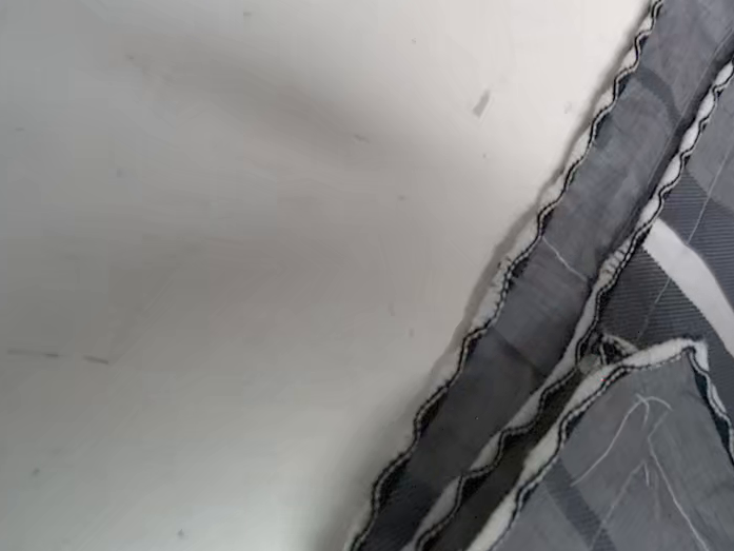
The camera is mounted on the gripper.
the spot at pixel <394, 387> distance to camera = 17.8 cm
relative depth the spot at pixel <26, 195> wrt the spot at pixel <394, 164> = -2.6 cm
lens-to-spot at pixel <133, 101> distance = 16.3 cm
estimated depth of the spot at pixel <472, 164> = 18.9 cm
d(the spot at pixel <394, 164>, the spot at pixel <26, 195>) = 7.1 cm
